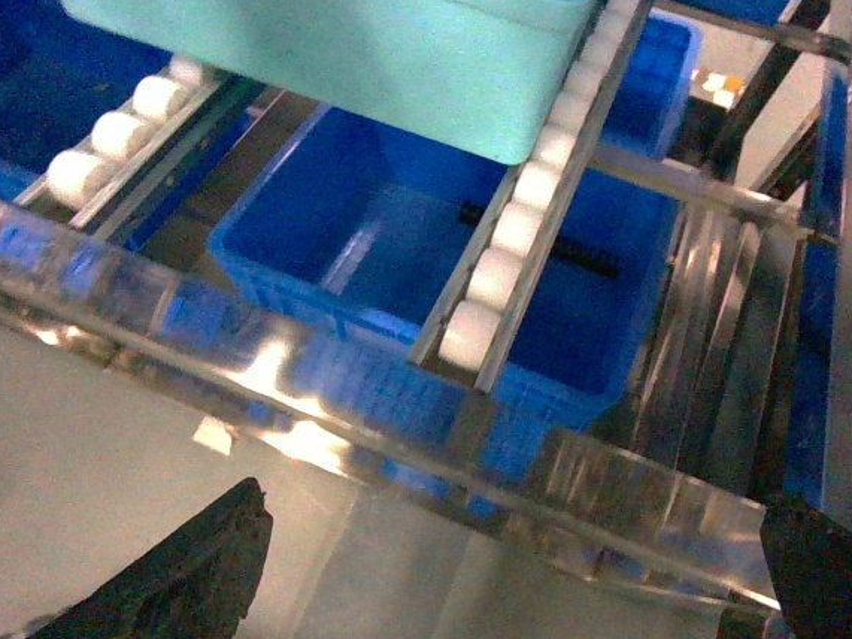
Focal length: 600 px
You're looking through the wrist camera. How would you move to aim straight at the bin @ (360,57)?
left: 7 cm; up: 5 cm

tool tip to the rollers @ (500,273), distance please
21 cm

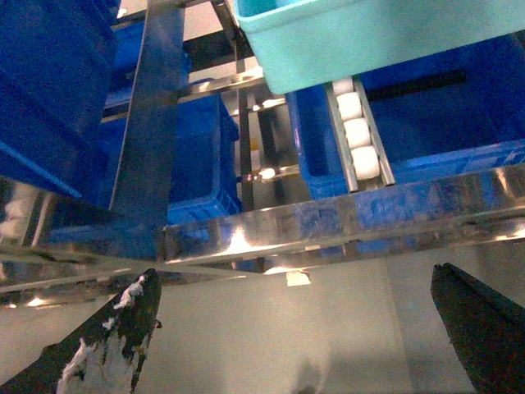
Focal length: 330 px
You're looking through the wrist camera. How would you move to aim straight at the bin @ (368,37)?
right: 8 cm; up: 5 cm

